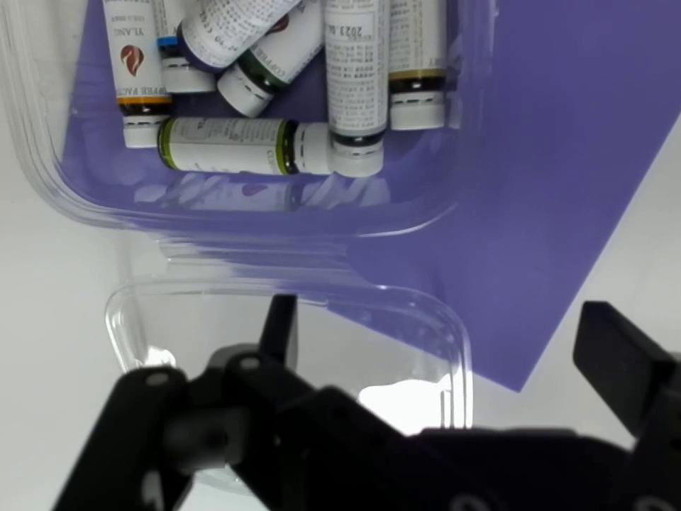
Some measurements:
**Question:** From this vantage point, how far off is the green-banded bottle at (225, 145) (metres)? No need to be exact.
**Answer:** About 0.23 m.

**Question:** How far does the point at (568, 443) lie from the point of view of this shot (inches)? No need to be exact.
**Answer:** About 4 in.

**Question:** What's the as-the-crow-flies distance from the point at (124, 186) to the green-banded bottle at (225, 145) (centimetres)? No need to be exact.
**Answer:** About 8 cm.

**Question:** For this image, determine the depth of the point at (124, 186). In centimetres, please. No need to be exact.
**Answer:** About 28 cm.

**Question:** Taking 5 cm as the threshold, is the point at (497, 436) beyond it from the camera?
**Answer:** Yep.

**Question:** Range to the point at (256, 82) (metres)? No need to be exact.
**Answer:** About 0.22 m.

